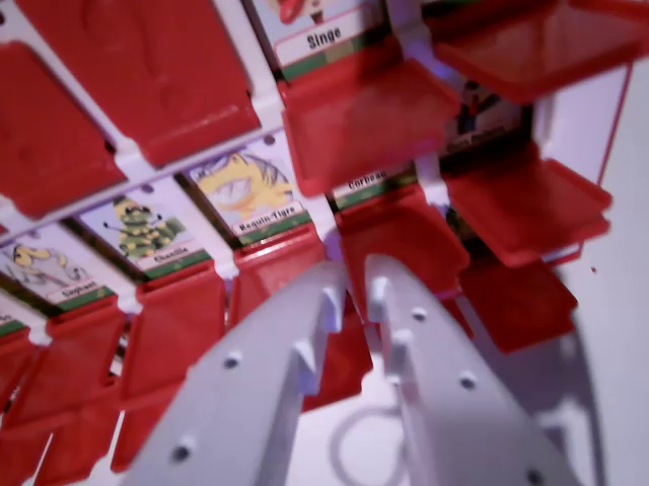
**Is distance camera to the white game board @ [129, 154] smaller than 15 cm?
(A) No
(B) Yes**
(B) Yes

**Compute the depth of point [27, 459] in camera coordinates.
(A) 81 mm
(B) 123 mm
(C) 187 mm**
(B) 123 mm

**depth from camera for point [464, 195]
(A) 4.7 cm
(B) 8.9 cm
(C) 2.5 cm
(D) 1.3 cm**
(B) 8.9 cm

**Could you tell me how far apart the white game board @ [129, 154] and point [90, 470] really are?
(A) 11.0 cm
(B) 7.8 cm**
(A) 11.0 cm

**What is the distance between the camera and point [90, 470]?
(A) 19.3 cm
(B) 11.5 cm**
(B) 11.5 cm

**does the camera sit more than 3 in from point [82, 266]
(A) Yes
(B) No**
(A) Yes

